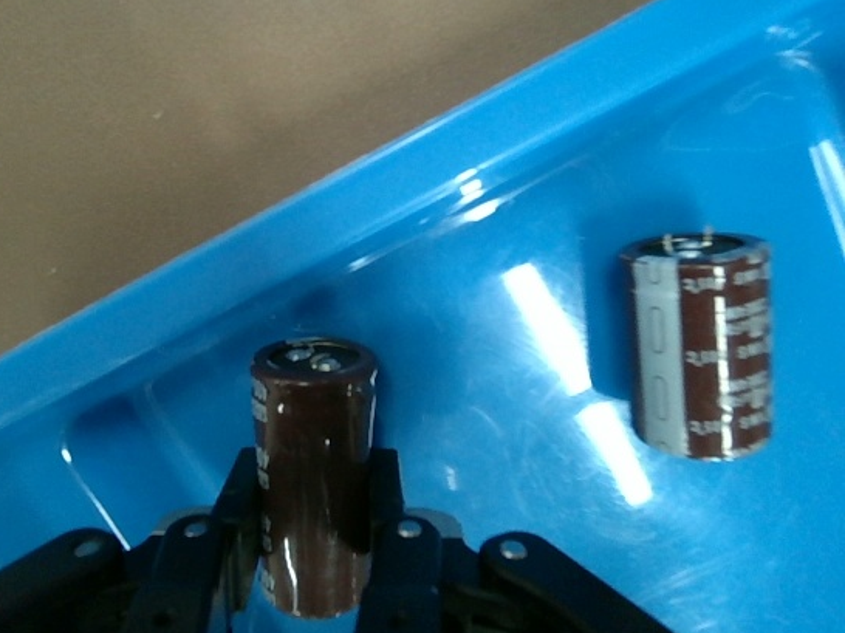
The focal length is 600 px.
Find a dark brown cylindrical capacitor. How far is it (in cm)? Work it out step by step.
Position in the image: (313, 384)
Edge pixels: (259, 477), (367, 477)
Span in pixels = 367 - 259 = 108 px
True span ~ 2.4 cm
Depth = focal length * true span / span in pixels = 600 * 2.4 / 108 = 13.3 cm
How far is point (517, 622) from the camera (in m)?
0.10
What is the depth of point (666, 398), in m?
0.13
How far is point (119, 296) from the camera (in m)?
0.12
